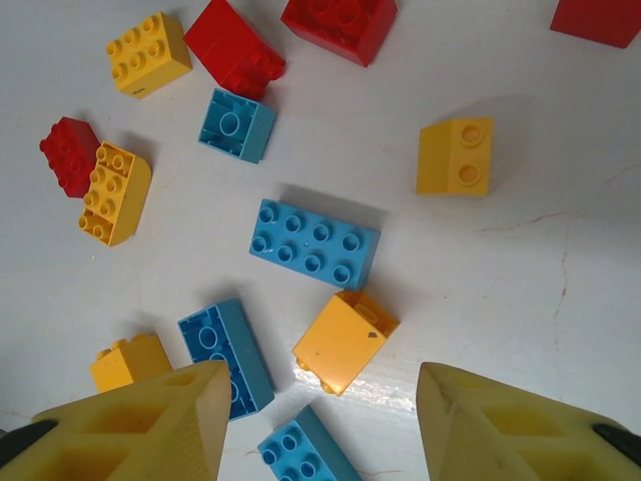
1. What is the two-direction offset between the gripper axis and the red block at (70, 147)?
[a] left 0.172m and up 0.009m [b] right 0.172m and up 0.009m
a
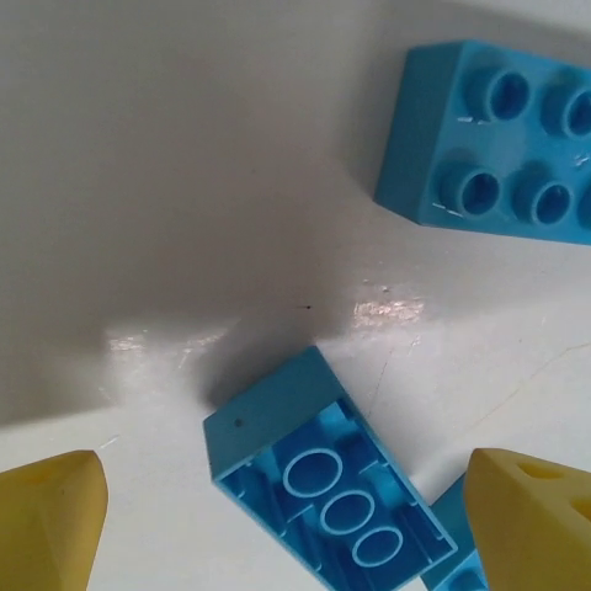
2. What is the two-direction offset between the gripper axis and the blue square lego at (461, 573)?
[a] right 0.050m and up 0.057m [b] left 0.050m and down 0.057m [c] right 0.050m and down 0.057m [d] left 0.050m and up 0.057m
c
